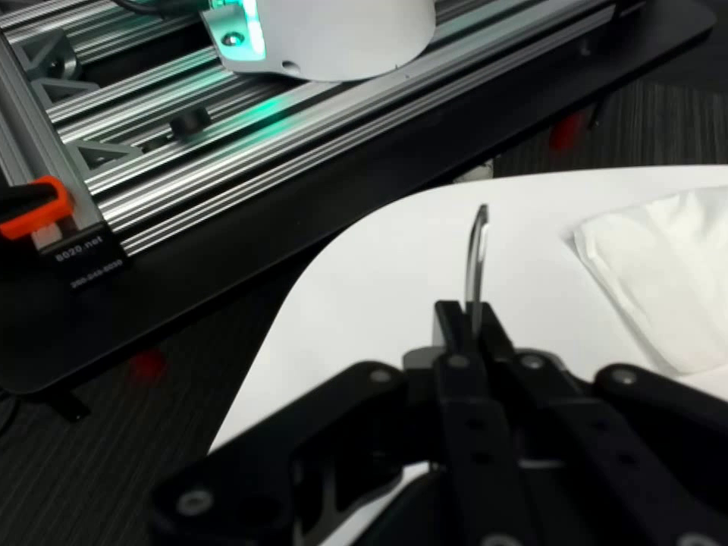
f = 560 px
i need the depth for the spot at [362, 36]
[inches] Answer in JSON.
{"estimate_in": 14.1}
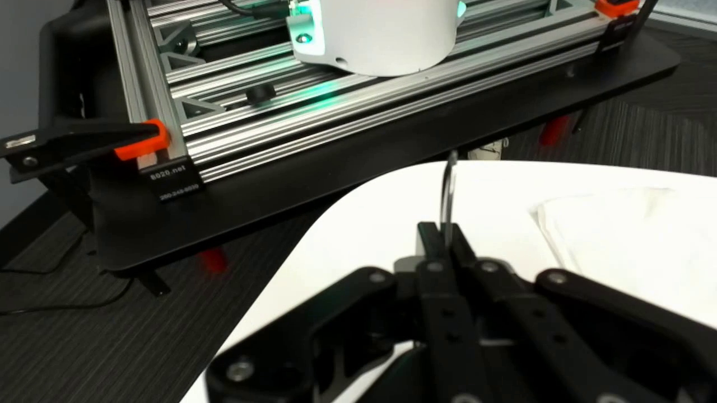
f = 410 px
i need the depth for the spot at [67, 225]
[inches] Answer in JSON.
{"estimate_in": 48.8}
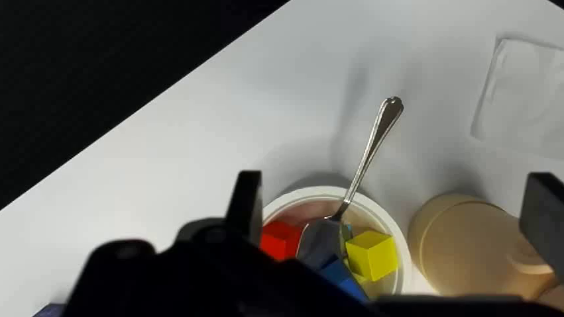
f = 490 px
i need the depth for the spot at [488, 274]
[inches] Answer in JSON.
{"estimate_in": 12.7}
